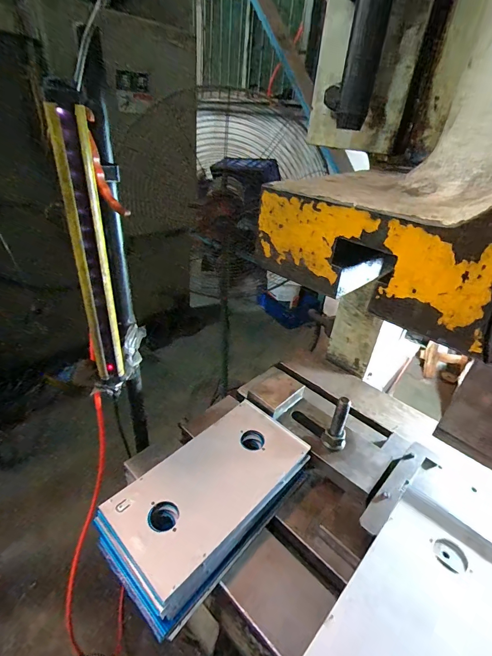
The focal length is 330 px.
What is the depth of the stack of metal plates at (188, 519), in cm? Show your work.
Endpoints: (271, 417), (129, 597)
Real size: about 33.7 cm
Apparent size = sqrt((271 - 129)^2 + (597 - 417)^2) = 229 px
Distance from the camera = focal length * real size / apparent size = 330 * 33.7 / 229 = 48.6 cm
